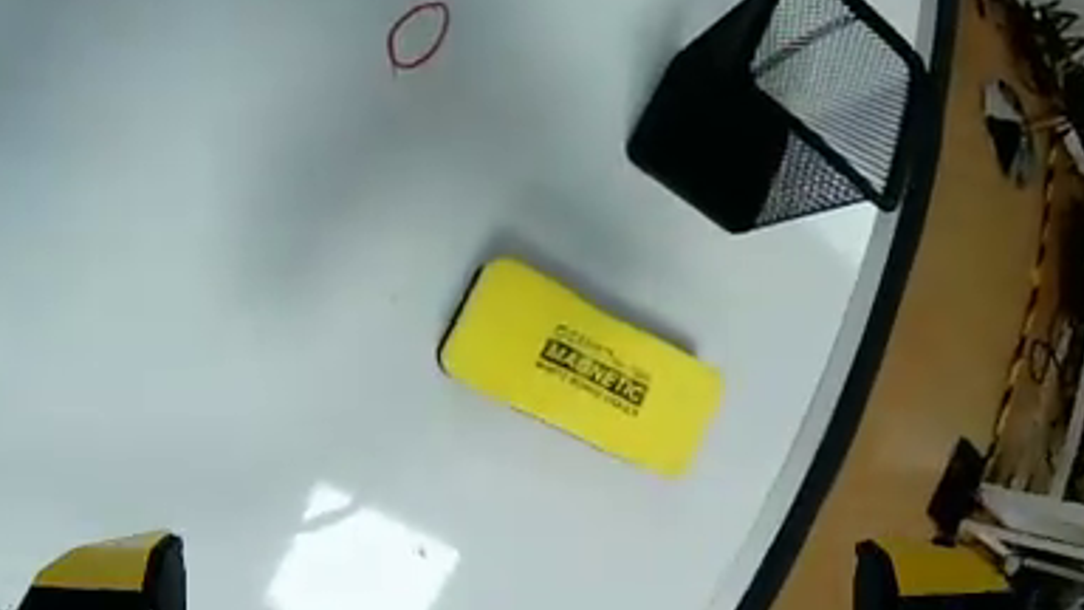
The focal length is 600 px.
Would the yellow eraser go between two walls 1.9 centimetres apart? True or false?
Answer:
false
